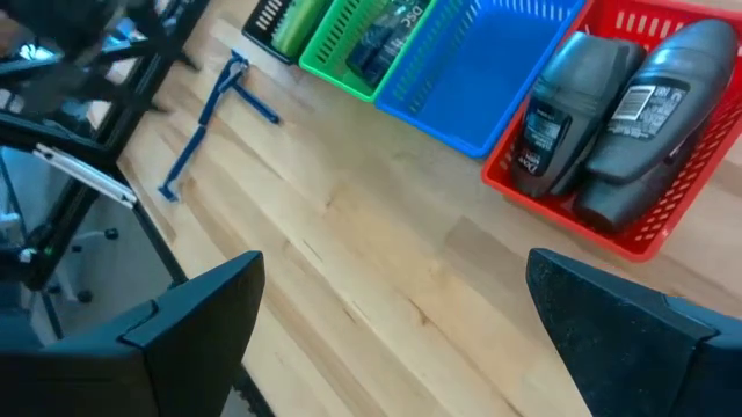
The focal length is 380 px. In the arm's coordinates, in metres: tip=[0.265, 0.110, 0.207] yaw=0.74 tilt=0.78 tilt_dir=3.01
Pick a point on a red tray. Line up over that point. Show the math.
Red tray: pixel (640, 21)
Going straight down, the gripper lands at: (536, 280)
Error right in the picture ≈ 0.085 m
Error up in the picture ≈ 0.170 m
Picture right, in the arm's axes = (cos(yaw), sin(yaw)) = (cos(0.74), sin(0.74)) = (0.738, 0.674)
Picture up, in the arm's axes = (-sin(yaw), cos(yaw)) = (-0.674, 0.738)
Move = error right × picture right + error up × picture up = 0.085 × (0.738, 0.674) + 0.170 × (-0.674, 0.738) = (-0.052, 0.183) m
New position = tip + move = (0.265, 0.110) + (-0.052, 0.183) = (0.213, 0.293) m
Length of the move = √((-0.052)² + 0.183²) = 0.190 m
Lined up before moving (within 0.02 m)? 0.190 ≥ 0.02, so no
